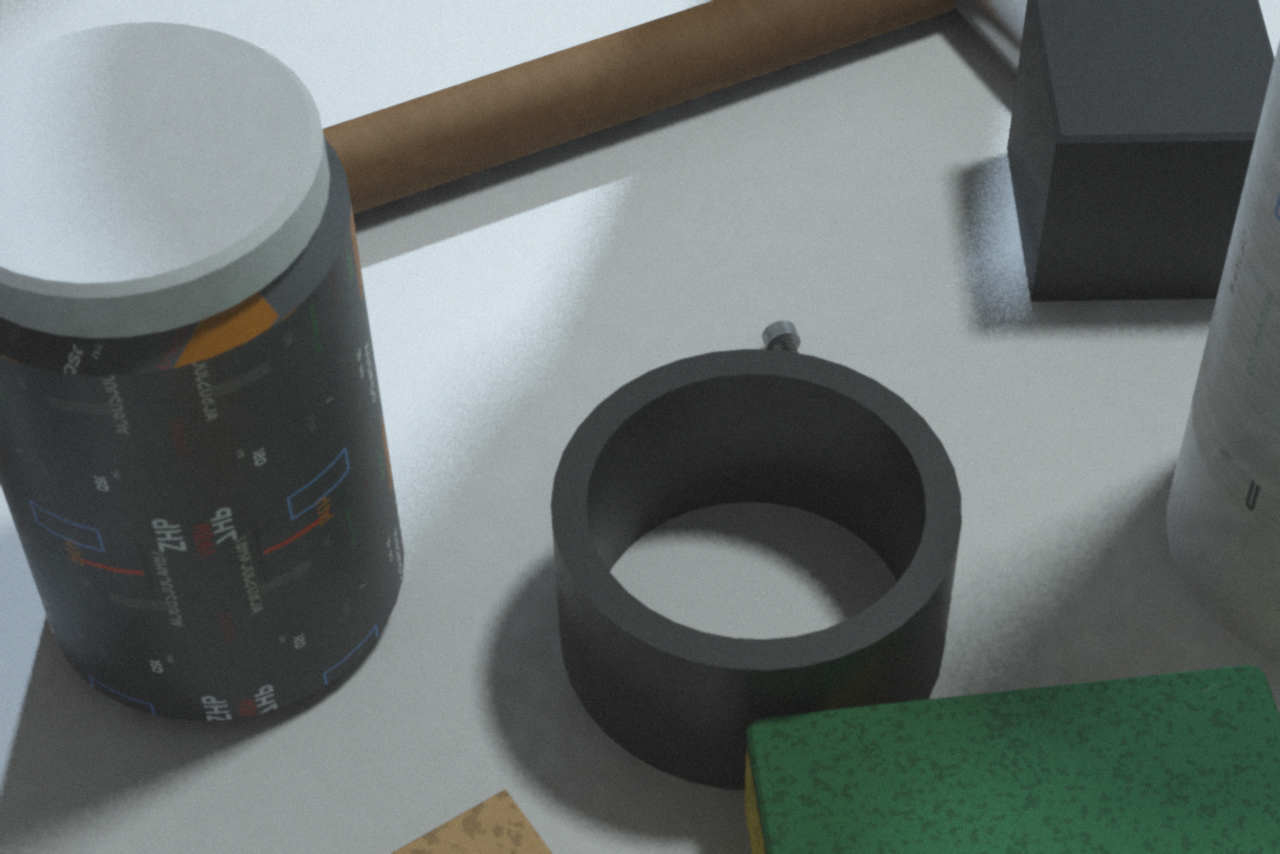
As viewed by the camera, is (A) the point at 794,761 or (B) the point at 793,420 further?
(B) the point at 793,420

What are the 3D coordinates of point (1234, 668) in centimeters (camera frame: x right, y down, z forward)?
(12.9, 5.3, 51.6)

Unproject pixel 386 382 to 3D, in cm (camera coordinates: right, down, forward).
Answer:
(-6.6, -1.2, 62.0)

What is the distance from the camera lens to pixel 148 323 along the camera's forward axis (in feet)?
1.476

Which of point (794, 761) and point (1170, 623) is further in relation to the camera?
point (1170, 623)

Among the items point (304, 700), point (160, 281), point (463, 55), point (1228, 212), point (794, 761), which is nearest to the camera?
point (160, 281)

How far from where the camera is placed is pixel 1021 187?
646mm

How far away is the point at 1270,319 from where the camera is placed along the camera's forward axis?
0.495 meters

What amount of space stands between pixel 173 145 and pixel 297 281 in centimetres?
3.6

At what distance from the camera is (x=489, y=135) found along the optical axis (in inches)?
25.72

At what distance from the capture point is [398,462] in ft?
1.975

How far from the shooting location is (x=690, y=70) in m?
0.671

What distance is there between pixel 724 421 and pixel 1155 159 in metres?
0.130

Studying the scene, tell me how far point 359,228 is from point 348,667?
0.152 m

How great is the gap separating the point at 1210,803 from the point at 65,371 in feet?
0.817

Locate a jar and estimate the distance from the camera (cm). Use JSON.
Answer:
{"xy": [188, 373], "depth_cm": 45.8}

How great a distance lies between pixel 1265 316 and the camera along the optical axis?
497 mm

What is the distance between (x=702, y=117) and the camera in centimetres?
68.4
